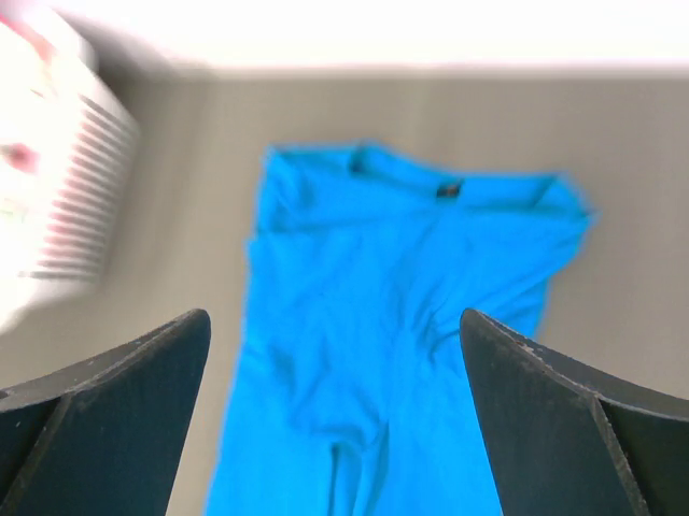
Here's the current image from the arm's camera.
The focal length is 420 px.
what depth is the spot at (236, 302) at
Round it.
About 38cm
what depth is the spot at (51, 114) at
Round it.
About 33cm
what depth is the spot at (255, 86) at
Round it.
About 40cm
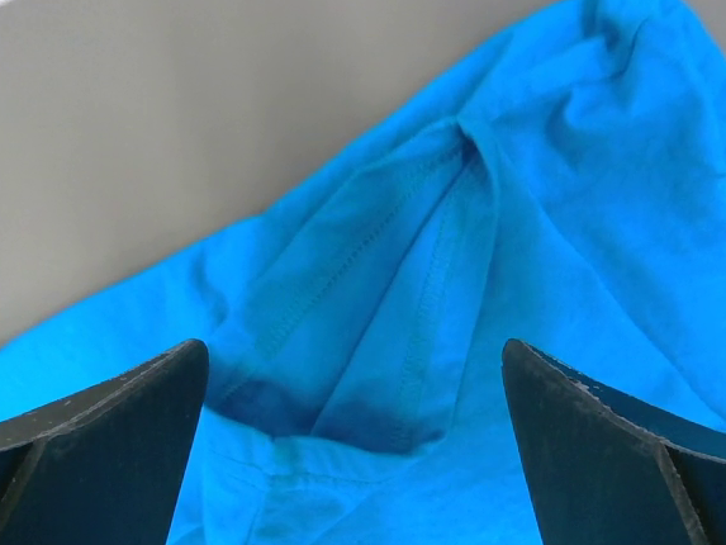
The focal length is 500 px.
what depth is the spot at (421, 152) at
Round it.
About 16cm
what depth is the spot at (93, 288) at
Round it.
About 20cm
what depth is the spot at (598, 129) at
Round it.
About 15cm
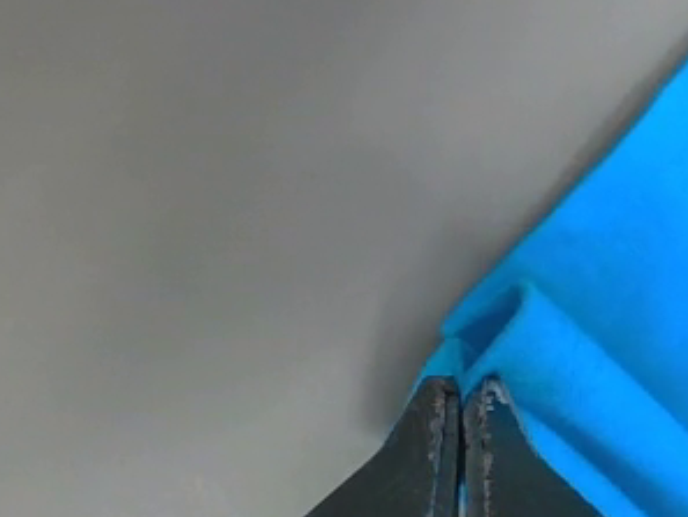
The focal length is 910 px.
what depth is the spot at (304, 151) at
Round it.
About 19cm
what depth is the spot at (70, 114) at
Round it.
About 18cm
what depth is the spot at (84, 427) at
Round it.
About 18cm
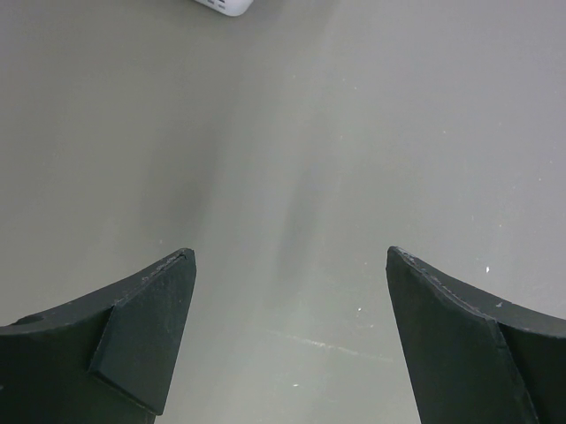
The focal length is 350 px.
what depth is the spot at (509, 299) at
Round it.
About 38cm
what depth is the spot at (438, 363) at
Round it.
About 10cm
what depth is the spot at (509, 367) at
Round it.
About 6cm
